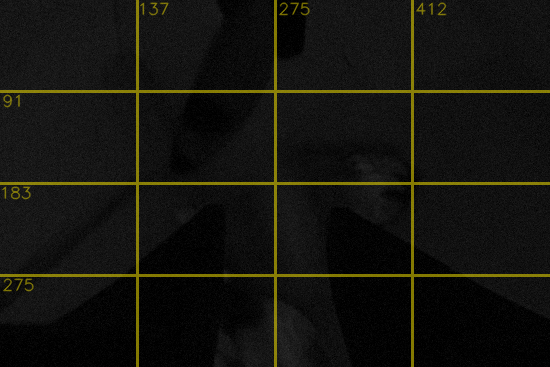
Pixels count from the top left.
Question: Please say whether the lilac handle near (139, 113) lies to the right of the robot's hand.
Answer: no

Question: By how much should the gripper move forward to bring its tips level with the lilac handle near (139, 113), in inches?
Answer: around 3.3 in

